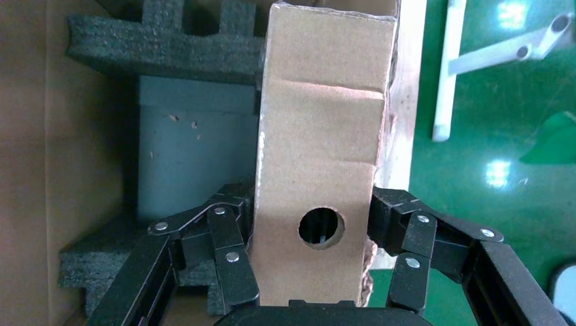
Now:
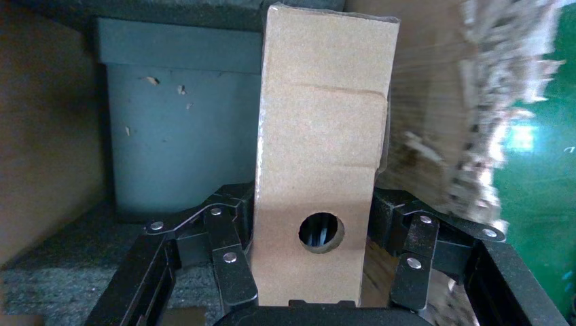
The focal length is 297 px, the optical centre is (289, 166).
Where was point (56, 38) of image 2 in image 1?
[108, 87]
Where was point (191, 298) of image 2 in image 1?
[198, 278]
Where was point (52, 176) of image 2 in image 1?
[95, 187]
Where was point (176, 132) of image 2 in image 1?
[188, 156]
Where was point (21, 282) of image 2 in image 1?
[74, 262]
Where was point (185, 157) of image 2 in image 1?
[194, 175]
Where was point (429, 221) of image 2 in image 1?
on the gripper
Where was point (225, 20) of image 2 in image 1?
[230, 79]
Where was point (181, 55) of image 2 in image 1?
[197, 100]
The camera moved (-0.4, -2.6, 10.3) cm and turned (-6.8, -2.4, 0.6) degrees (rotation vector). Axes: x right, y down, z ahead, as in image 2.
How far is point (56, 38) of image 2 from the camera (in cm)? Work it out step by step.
Match in image 1: (108, 87)
Lens distortion: small
Corrected for the turn = (108, 87) rotated by (6.8, 2.4, -0.6) degrees = (117, 52)
Disparity in x = 117 - 56 = 61 px
Pixels from centre = 117 - 289 = -172 px
Depth = (focal length * move right - pixels from centre * move ahead) / disparity = (297 * (-0.4) - (-172) * 10.3) / 61 = (-118.8 - (-1771.6)) / 61 = 1652.8 / 61 = 27.1 cm
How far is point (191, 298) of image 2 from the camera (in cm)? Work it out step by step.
Match in image 1: (198, 278)
Lens distortion: small
Corrected for the turn = (198, 278) rotated by (6.8, 2.4, -0.6) degrees = (215, 239)
Disparity in y = 239 - 298 = -59 px
Pixels from centre = 239 - 166 = 73 px
Depth = (focal length * move down - pixels from centre * move ahead) / disparity = (297 * (-2.6) - 73 * 10.3) / (-59) = (-772.2 - 751.9) / (-59) = -1524.1 / (-59) = 25.8 cm
